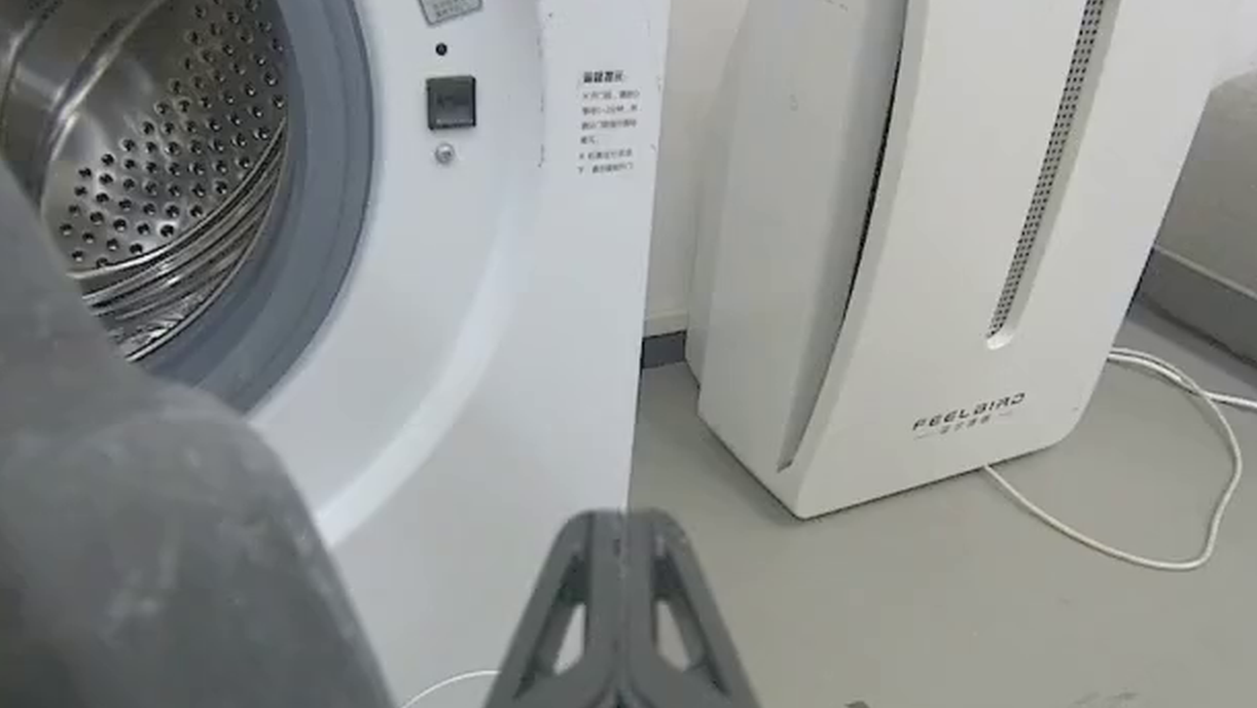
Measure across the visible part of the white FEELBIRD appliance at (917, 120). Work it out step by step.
True size ≈ 40.2 cm
Opposite edges: (724, 87), (1180, 166)
Size in the image = √((1180 − 724)² + (166 − 87)²) = 463 px
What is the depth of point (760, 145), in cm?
90.7
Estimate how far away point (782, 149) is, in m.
0.874
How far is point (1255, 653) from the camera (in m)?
0.894
